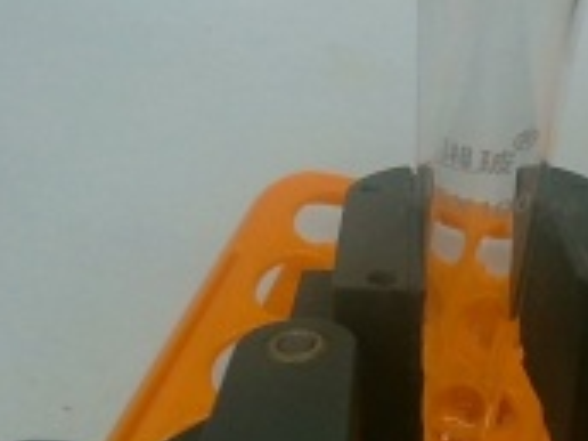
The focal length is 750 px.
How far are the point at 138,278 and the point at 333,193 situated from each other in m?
0.082

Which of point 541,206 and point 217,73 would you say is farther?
point 217,73

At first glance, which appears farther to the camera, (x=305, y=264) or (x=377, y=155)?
(x=377, y=155)

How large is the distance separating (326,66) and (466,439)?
0.214 m

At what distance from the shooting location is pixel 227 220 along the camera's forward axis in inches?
10.03

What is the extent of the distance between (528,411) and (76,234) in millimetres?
172

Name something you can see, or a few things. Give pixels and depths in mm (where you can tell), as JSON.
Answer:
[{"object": "clear glass test tube", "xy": [500, 87]}, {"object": "orange rack", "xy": [258, 275], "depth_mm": 172}]

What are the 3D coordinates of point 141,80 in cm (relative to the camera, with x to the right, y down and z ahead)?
(-6.0, -5.7, 31.9)

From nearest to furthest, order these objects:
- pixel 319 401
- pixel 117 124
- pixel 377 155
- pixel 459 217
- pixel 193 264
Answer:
pixel 319 401 < pixel 459 217 < pixel 193 264 < pixel 377 155 < pixel 117 124

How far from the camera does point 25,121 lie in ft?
1.006

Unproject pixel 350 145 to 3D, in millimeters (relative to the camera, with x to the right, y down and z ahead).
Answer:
(22, -28, 276)

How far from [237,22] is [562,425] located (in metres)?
0.295

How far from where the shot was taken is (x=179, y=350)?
6.24 inches

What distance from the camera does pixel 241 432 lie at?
63 mm

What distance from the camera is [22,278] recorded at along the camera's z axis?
24.7 cm

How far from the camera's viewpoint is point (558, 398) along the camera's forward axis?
80mm

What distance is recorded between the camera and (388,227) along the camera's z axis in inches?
3.51

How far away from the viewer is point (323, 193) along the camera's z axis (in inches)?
7.42
